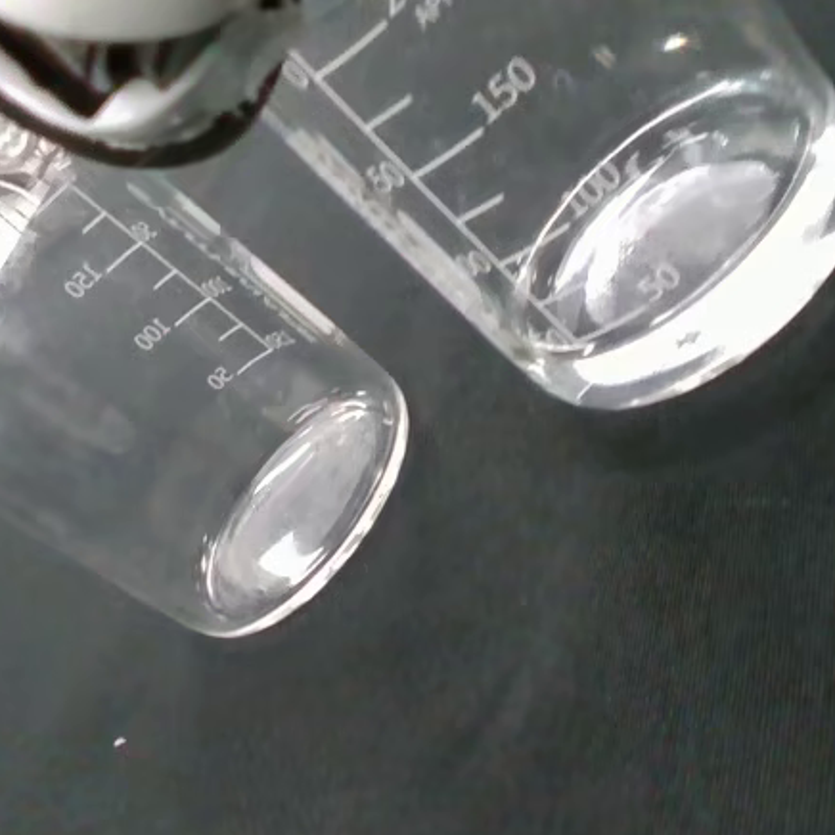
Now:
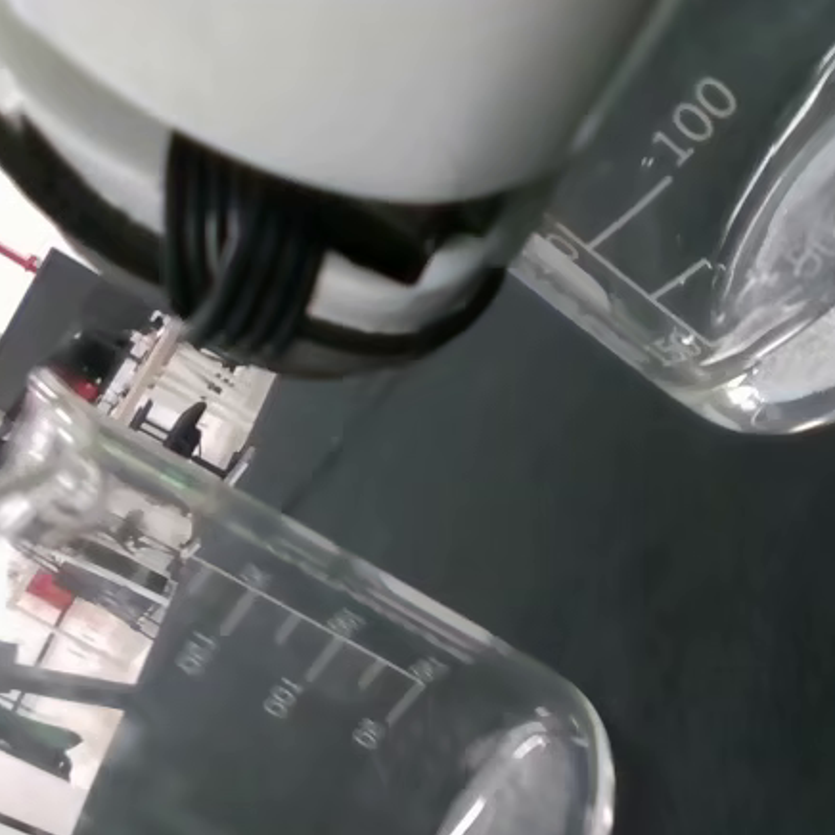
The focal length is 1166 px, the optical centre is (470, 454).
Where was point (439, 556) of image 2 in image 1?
[315, 233]
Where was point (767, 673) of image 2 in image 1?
[529, 402]
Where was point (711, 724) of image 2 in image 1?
[481, 430]
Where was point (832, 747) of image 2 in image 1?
[551, 465]
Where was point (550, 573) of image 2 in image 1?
[401, 278]
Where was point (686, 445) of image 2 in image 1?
hidden
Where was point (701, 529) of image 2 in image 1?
hidden
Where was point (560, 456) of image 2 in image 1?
hidden
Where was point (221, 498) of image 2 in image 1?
hidden
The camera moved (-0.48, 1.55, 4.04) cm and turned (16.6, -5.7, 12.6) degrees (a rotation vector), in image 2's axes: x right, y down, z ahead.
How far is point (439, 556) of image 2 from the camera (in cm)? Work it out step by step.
Match in image 1: (315, 233)
Lens distortion: small
Without the rotation = (315, 233) rotated by (-16.6, 5.7, -12.6) degrees = (426, 598)
Shift in y = 598 - 556 = 42 px
Pixels from centre = 598 - 454 = 144 px
Depth = (focal length × move down - pixels from centre × move ahead) / shift = (1166 × 1.55 - 144 × 4.04) / 42 = (1807.3 - 581.76) / 42 = 1225.54 / 42 = 29.2 cm
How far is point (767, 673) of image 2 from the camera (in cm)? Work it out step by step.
Match in image 1: (529, 402)
Lens distortion: small
Without the rotation = (529, 402) rotated by (-16.6, 5.7, -12.6) degrees = (674, 719)
Shift in x = 674 - 767 = -93 px
Pixels from centre = 674 - 470 = 204 px
Depth = (focal length × move right - pixels from centre × move ahead) / shift = (1166 × (-0.48) - 204 × 4.04) / (-93) = (-559.68 - 824.16) / (-93) = -1383.84 / (-93) = 14.9 cm
